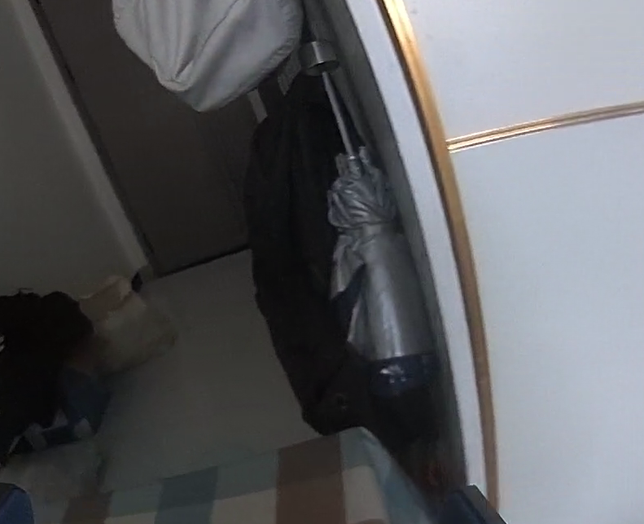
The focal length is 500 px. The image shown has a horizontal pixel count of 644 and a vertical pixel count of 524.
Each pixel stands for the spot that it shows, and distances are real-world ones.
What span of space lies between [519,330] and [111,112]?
100.22 inches

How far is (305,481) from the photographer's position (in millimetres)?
423

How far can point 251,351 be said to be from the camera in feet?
5.275

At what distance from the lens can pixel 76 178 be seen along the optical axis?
2315mm

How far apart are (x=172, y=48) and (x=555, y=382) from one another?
0.452 meters

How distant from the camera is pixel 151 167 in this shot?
8.254 ft

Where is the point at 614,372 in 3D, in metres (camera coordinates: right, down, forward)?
(0.234, 0.074, 0.341)

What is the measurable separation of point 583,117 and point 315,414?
417mm

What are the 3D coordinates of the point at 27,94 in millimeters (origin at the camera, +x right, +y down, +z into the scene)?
(-1365, -870, 2037)

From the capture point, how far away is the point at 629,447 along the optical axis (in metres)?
0.371

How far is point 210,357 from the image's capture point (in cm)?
165.1

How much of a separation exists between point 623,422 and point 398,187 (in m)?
0.274

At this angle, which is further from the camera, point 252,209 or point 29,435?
point 29,435

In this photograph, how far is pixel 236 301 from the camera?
2038 mm

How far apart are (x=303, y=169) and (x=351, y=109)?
0.252 feet

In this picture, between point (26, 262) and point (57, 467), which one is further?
point (26, 262)

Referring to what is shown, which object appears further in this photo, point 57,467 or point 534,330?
point 57,467

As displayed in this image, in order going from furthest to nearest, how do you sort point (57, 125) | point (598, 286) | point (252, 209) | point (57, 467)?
point (57, 125), point (57, 467), point (252, 209), point (598, 286)

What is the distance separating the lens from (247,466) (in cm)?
46.3

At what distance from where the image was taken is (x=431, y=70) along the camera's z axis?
0.881 feet

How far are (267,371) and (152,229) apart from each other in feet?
4.906

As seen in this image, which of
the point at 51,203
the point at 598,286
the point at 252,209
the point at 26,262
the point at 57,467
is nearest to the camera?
the point at 598,286

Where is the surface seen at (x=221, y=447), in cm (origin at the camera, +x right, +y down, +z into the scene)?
(-24.5, 46.3, 117.8)
